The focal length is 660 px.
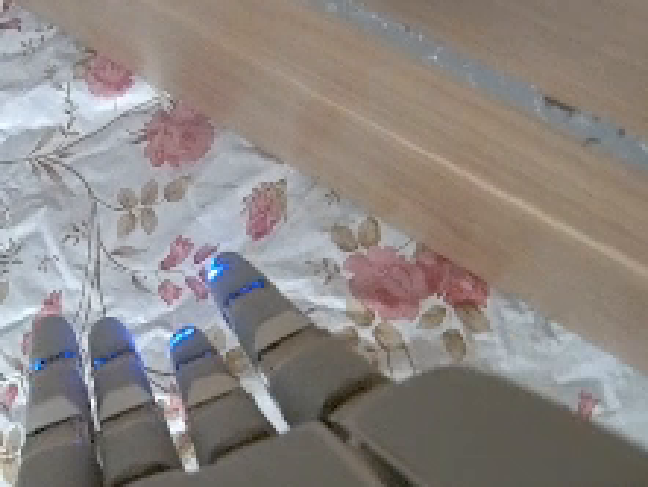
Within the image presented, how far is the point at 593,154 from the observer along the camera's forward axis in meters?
0.297

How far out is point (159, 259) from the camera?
0.524 meters

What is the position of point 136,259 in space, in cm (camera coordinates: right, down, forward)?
(-15.3, 1.1, 52.5)

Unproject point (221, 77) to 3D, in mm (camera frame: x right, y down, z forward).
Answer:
(-72, -102, 455)

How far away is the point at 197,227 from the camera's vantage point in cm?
53.4

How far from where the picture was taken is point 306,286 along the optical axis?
0.539 metres

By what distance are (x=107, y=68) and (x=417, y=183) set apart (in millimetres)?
298

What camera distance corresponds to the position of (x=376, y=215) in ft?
1.807

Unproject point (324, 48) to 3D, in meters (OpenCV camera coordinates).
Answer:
(-0.004, -0.084, 0.337)

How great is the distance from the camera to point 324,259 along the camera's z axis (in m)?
0.546

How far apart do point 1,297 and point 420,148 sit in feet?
1.183

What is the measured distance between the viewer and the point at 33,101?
57.1cm

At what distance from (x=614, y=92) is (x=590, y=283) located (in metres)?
0.190

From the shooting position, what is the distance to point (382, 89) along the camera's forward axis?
34.6cm

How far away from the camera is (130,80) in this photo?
570 mm
